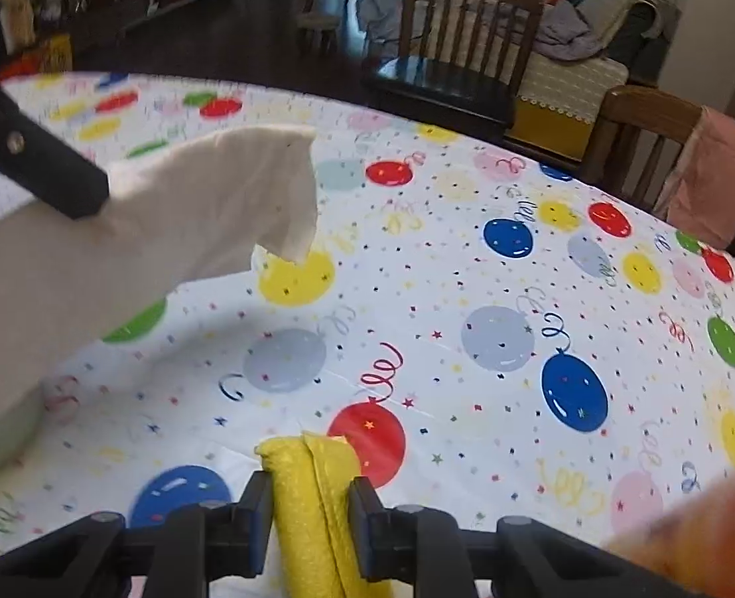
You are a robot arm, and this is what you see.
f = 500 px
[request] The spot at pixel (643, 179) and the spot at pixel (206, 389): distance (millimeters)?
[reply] around 847 mm
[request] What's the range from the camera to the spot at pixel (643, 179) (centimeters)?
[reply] around 78.5 cm
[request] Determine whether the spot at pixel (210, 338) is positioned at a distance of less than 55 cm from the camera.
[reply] yes
